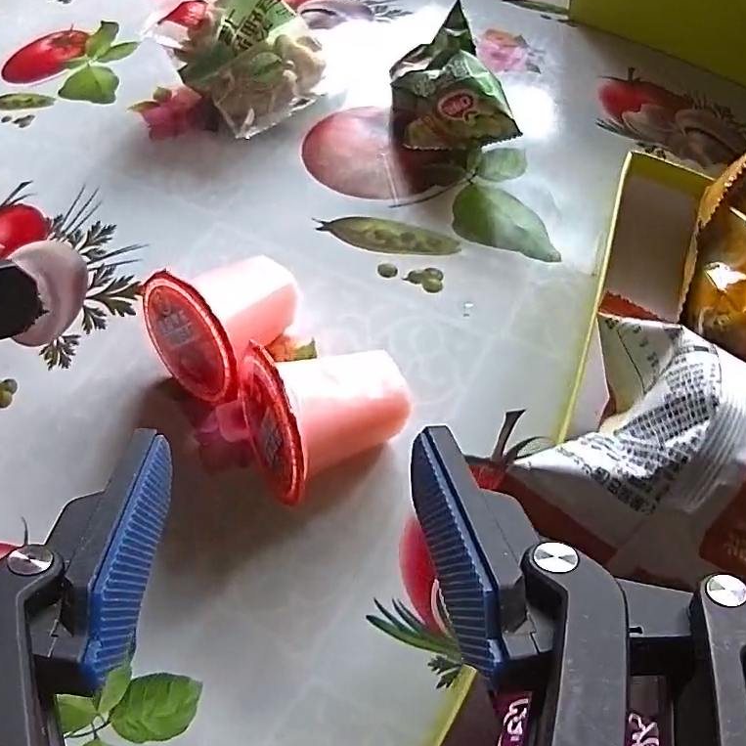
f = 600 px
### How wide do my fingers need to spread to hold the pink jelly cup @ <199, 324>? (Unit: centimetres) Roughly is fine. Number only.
5

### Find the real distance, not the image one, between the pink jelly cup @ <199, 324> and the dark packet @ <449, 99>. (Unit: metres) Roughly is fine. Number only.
0.15

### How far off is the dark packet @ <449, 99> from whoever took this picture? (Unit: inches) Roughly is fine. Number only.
10

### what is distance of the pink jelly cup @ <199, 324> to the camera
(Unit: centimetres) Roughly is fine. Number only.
18

